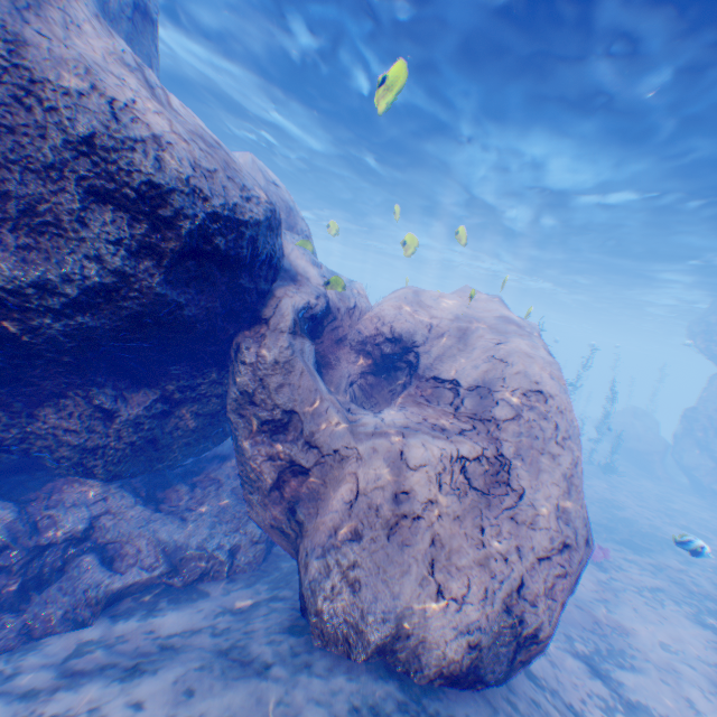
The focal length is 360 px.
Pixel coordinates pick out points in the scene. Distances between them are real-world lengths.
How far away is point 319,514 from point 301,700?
6.52ft

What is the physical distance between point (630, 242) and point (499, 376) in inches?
721

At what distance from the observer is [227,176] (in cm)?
438

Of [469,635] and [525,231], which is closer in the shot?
[469,635]

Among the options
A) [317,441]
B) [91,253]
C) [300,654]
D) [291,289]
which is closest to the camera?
[91,253]

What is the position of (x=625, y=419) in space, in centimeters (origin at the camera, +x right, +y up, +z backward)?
(2092, -478, -2806)

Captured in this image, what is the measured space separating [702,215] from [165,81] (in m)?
22.3

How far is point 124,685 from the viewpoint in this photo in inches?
148

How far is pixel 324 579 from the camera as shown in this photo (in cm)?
461

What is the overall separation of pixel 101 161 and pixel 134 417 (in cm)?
352

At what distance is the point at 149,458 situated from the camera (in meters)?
6.09

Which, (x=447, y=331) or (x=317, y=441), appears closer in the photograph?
(x=317, y=441)

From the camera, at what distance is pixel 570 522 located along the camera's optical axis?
5297 mm

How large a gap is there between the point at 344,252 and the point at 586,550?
4683 centimetres

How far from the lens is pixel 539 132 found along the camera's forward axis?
11.6 m

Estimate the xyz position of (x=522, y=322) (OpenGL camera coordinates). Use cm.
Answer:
(351, 78, -767)

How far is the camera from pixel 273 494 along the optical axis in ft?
18.5

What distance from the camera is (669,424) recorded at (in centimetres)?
6838

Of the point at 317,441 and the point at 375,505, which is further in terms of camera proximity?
the point at 317,441

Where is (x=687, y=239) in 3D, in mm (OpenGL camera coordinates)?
(15191, 5512, -16562)

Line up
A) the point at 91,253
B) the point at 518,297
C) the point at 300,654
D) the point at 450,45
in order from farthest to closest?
the point at 518,297 > the point at 450,45 > the point at 300,654 > the point at 91,253

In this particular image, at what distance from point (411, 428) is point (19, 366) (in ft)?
16.9

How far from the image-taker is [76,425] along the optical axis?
501cm
